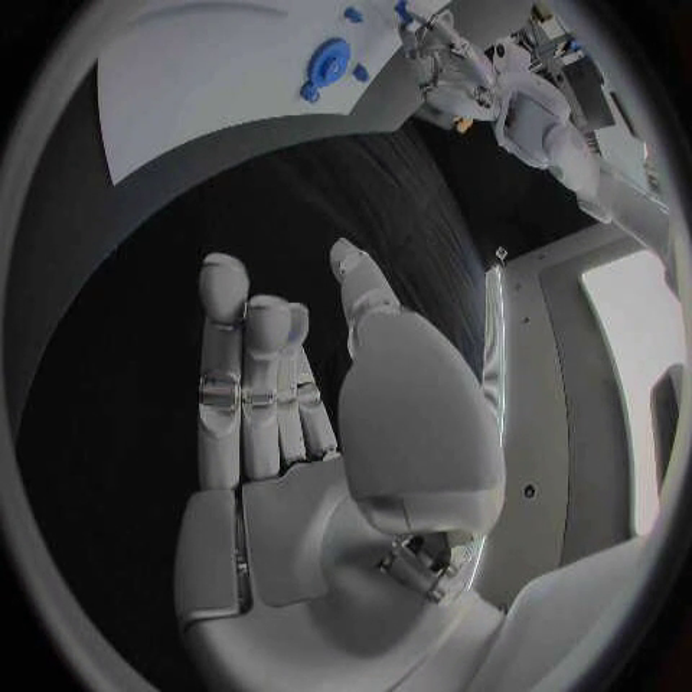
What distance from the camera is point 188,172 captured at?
0.15 meters

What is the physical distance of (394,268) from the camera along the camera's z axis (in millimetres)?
1045

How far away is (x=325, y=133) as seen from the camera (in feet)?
1.01

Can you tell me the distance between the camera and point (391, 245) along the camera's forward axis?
3.498 ft

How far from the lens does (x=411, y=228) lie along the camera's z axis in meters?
1.25

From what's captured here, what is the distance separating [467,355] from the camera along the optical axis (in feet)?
5.17

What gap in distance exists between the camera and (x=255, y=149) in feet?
0.70

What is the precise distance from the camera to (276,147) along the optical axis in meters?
0.24
